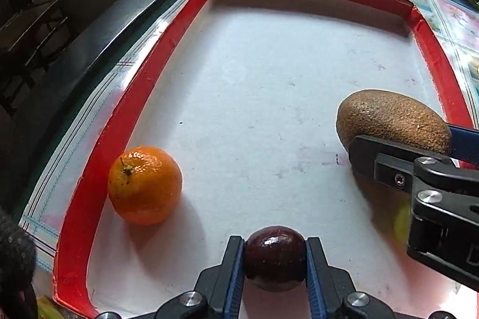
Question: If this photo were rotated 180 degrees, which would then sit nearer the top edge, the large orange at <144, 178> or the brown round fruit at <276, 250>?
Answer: the brown round fruit

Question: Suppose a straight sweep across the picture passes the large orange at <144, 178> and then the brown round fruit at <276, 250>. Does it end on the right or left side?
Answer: right

